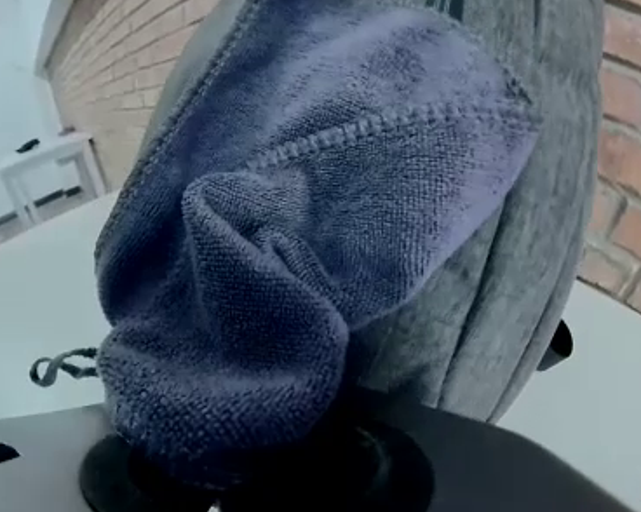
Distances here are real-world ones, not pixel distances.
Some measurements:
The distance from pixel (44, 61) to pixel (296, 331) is 291.7 cm.
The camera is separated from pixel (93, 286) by 20.1 cm.
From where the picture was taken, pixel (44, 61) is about 110.1 cm away.
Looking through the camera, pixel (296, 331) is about 7.0 cm away.
